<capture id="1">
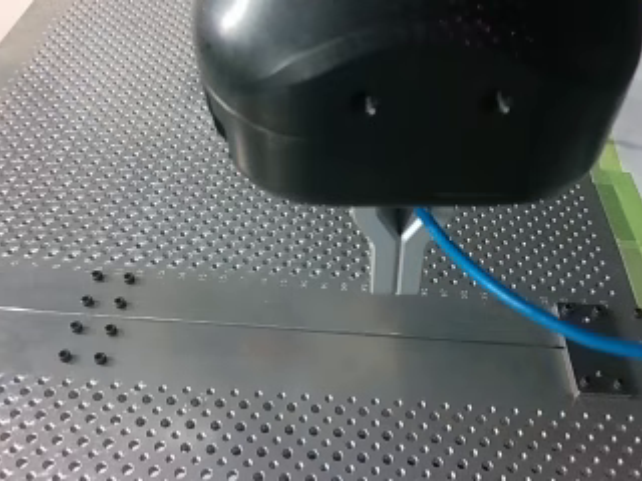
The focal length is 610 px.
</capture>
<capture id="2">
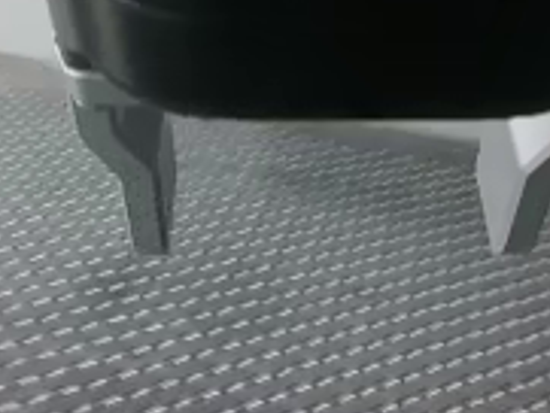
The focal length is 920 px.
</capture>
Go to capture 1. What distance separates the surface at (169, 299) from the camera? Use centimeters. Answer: 58.1 cm
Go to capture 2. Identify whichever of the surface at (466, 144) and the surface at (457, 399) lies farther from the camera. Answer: the surface at (466, 144)
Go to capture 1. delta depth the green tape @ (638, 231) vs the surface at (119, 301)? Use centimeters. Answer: 9.3 cm
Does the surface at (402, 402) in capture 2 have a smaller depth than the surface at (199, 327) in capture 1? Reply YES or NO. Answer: YES
